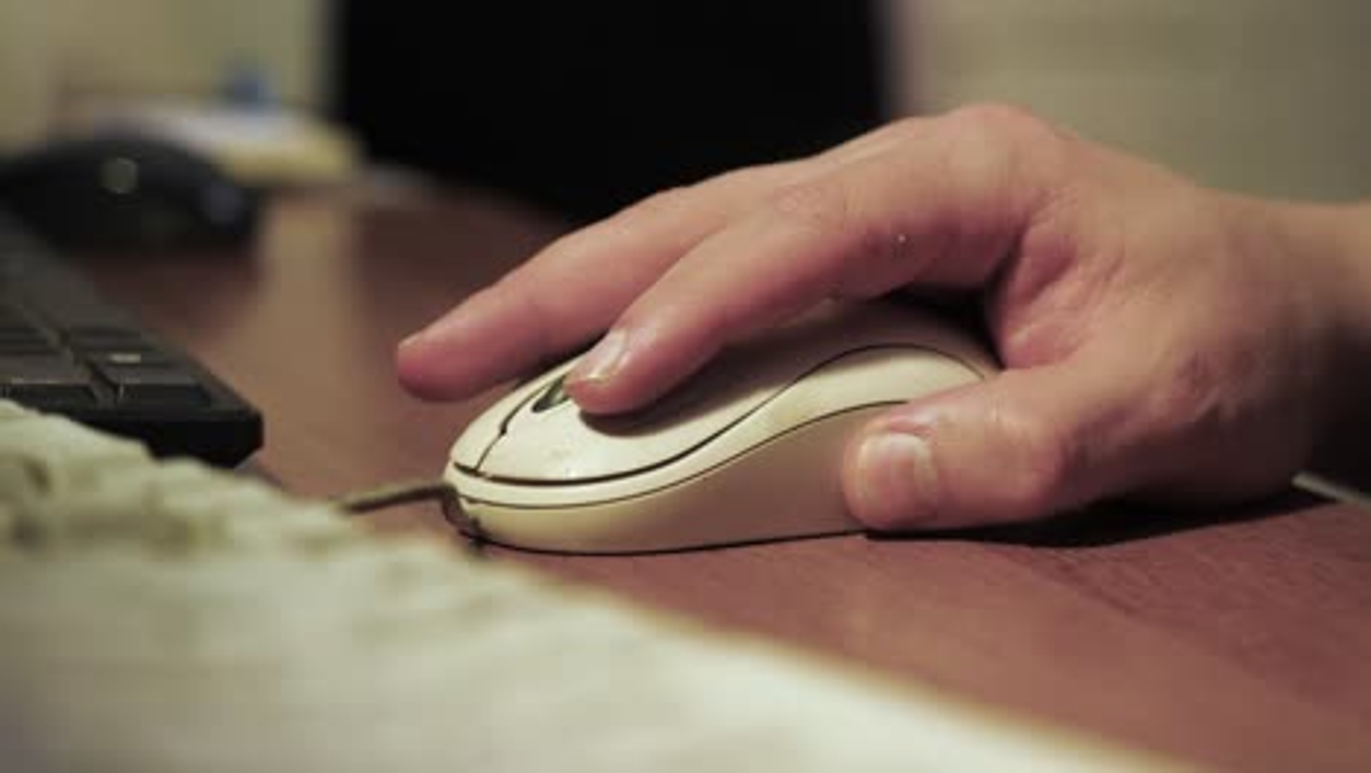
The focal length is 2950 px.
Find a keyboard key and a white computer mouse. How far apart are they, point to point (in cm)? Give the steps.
Keyboard key: at (153, 385), depth ≈ 55.8 cm
White computer mouse: at (704, 437), depth ≈ 54.9 cm
Offset across the image ≈ 10.5 cm
Depth offset = 55.8 - 54.9 = 0.9 cm
Straight-line distance = √(offset across the image² + depth offset²) = √(10.5² + 0.9²) = 10.5 cm
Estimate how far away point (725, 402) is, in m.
0.554
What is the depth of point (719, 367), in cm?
55.9
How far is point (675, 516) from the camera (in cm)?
54.3
